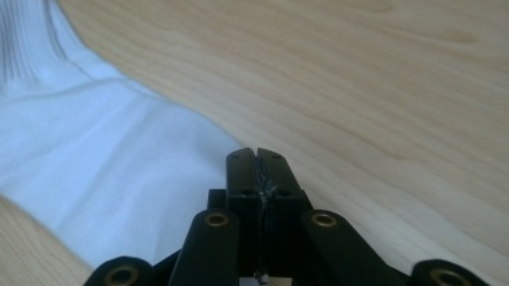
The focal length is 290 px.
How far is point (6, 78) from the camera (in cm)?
18.1
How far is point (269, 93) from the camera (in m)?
0.168
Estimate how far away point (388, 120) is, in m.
0.158
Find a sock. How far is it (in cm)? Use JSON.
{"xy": [61, 134], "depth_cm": 16.2}
